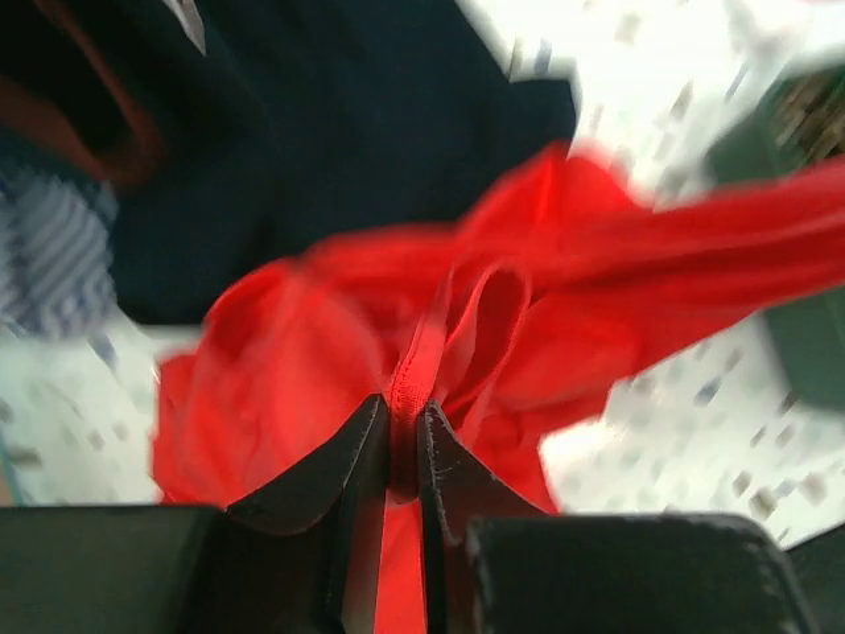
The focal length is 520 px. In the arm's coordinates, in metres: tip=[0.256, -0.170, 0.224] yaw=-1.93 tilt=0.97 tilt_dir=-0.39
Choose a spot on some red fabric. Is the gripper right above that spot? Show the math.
Red fabric: at (376, 304)
Going straight down, the gripper lands at: (402, 406)
Error right in the picture: about -0.015 m
Error up in the picture: about 0.055 m
Picture right, in the arm's axes = (cos(yaw), sin(yaw)) = (cos(-1.93), sin(-1.93)) = (-0.352, -0.936)
Picture up, in the arm's axes = (-sin(yaw), cos(yaw)) = (0.936, -0.352)
Move = error right * picture right + error up * picture up = -0.015 * (-0.352, -0.936) + 0.055 * (0.936, -0.352) = (0.057, -0.005) m
Goal = tip + move = (0.256, -0.170) + (0.057, -0.005) = (0.313, -0.175) m
Length of the move = sqrt(0.057^2 + (-0.005)^2) = 0.057 m
Lined up (within 0.02 m)? 0.057 >= 0.02, so no
